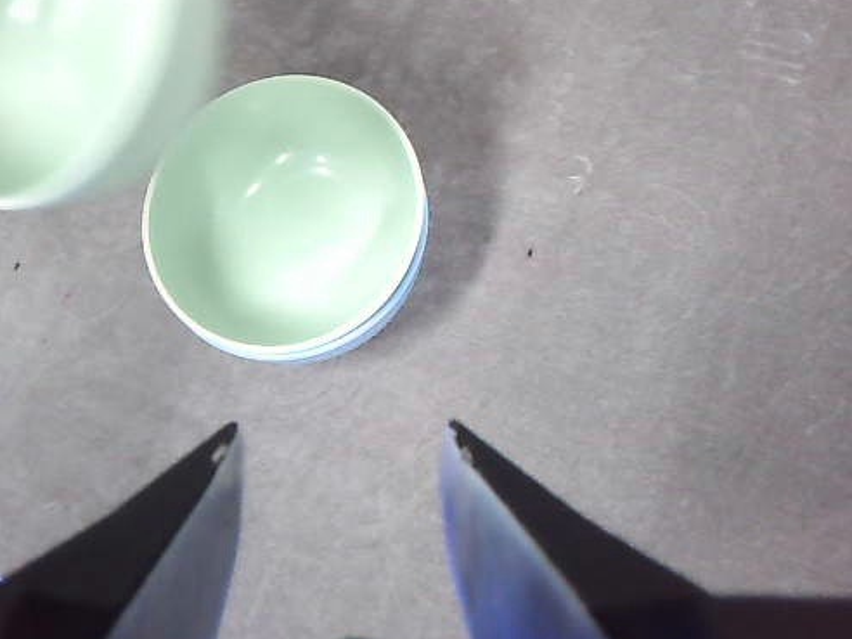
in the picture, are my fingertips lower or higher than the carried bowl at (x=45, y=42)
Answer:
lower
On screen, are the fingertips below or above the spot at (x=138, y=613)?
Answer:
above
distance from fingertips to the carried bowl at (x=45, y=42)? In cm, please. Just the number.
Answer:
30.3
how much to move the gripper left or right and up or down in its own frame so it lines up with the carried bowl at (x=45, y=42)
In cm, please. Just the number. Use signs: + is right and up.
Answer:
-13.7, 4.9
